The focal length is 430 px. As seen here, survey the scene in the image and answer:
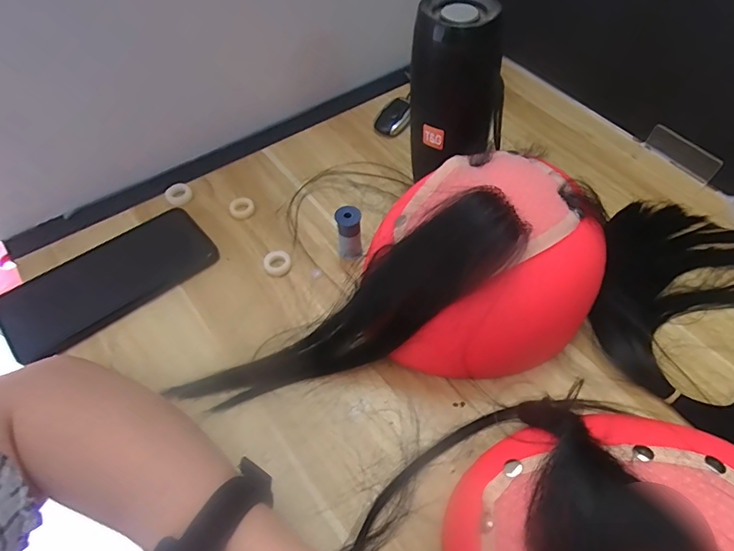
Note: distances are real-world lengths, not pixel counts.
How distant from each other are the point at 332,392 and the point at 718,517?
241 millimetres

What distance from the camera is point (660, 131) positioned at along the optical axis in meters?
0.456

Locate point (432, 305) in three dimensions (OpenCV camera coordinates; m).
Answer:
(0.043, 0.019, 0.274)

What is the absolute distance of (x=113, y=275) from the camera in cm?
43.8

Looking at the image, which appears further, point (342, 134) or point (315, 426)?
point (342, 134)

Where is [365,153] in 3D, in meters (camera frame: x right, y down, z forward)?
(0.000, -0.133, 0.475)

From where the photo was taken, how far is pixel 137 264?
0.444 meters

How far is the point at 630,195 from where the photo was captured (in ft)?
1.428

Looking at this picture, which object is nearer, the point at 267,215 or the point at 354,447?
the point at 354,447

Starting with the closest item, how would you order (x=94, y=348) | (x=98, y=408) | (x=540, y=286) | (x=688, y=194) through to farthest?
(x=540, y=286) < (x=98, y=408) < (x=94, y=348) < (x=688, y=194)

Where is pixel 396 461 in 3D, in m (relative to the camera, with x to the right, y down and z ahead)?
(0.021, 0.131, 0.304)

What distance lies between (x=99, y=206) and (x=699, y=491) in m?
0.526

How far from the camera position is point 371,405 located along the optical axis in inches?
12.90

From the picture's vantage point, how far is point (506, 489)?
21.6 cm

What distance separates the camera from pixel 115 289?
0.448m

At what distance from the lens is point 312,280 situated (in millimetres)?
395

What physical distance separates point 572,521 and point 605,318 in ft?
0.709

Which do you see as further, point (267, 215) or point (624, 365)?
point (267, 215)

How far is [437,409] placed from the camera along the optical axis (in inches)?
12.75

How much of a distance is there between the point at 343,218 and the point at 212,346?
14.8 centimetres

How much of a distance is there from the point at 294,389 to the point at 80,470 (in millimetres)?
132

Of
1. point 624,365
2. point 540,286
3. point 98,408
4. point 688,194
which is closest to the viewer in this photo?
point 540,286

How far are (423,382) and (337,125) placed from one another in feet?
1.040
